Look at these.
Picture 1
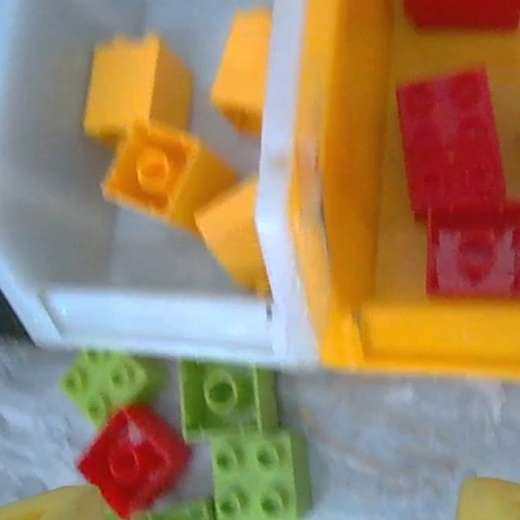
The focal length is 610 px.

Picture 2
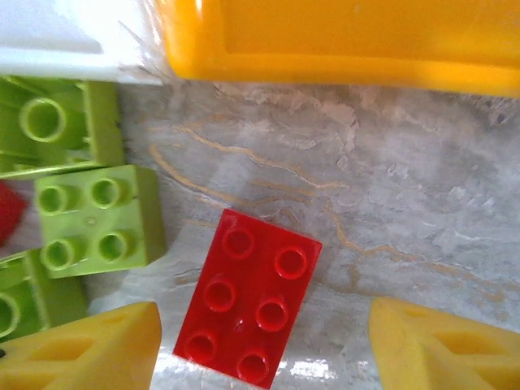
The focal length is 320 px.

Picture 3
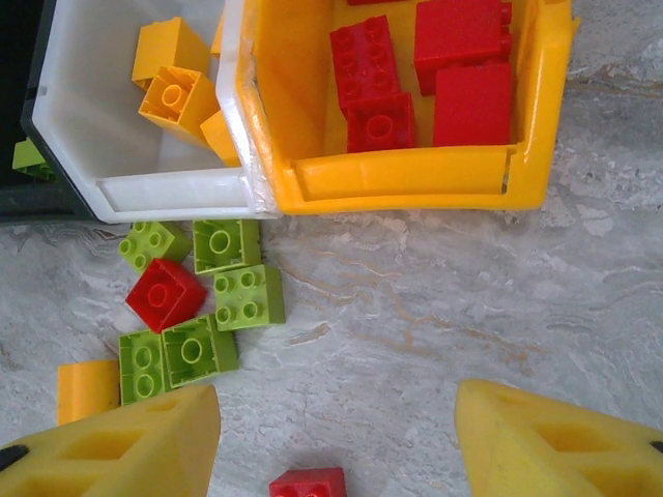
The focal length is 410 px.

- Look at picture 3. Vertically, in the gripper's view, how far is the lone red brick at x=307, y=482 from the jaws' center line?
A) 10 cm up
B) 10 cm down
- B)
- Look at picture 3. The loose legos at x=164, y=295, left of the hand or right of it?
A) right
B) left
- B)
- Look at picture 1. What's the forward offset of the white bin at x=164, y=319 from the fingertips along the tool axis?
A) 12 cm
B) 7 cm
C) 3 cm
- A)
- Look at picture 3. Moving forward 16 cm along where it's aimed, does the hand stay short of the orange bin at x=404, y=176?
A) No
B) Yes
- A)
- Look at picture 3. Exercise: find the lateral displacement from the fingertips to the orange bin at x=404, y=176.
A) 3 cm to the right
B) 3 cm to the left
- A)
